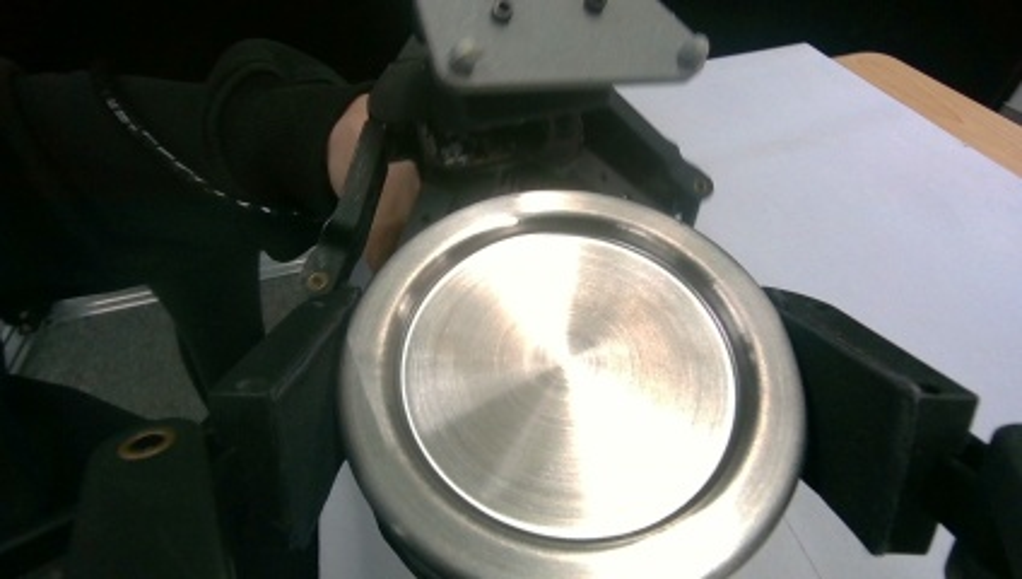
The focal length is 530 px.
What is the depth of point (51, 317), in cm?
123.9
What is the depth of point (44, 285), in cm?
28.7
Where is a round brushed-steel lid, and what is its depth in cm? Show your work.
Pixel: (572, 416)
Edge pixels: (343, 383), (799, 383)
Apparent size = 799 - 343 = 456 px
Real size ≈ 6.5 cm
Depth = focal length × real size / apparent size = 530 × 6.5 / 456 = 7.6 cm
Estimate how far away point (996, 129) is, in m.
0.431
